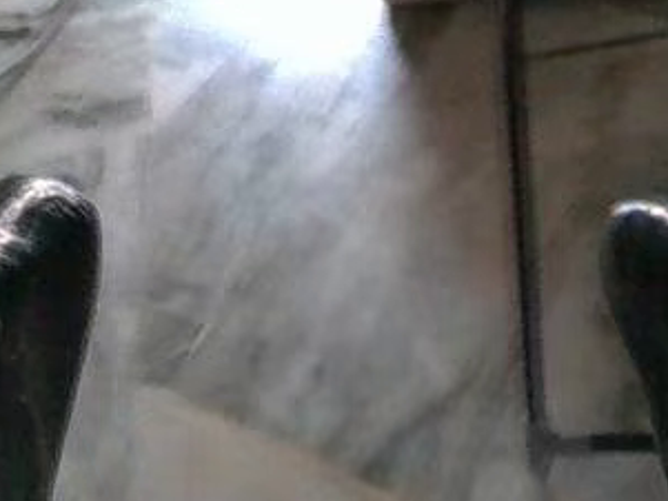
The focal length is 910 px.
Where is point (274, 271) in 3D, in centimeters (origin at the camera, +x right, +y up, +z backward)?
(-7.0, -2.3, -105.5)

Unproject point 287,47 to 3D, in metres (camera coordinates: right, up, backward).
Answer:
(-0.071, 0.308, -1.351)

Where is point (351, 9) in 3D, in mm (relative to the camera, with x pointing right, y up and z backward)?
(27, 376, -1388)

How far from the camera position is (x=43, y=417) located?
0.084 meters

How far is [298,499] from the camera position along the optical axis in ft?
2.847

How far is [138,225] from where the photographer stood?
1.154 metres

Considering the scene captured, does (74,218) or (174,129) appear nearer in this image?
(74,218)

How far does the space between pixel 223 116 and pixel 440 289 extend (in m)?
0.454

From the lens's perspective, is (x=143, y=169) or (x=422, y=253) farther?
(x=143, y=169)

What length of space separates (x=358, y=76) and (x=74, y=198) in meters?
1.200

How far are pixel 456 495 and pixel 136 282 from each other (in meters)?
0.461

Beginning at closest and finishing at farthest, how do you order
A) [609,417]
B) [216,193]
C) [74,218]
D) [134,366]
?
[74,218], [609,417], [134,366], [216,193]

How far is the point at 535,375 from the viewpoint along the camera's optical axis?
778 millimetres

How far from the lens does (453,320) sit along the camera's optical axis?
37.79 inches

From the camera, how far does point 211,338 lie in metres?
1.008

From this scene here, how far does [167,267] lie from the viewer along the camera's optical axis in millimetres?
1091

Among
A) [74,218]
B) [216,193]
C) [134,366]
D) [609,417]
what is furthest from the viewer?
[216,193]

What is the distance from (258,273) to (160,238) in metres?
0.152

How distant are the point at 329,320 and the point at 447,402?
0.164 meters

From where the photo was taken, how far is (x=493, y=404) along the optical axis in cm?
89.1

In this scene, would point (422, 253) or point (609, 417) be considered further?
point (422, 253)

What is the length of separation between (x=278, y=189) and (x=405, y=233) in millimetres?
187

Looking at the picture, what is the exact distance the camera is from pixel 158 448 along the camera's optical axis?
3.048ft
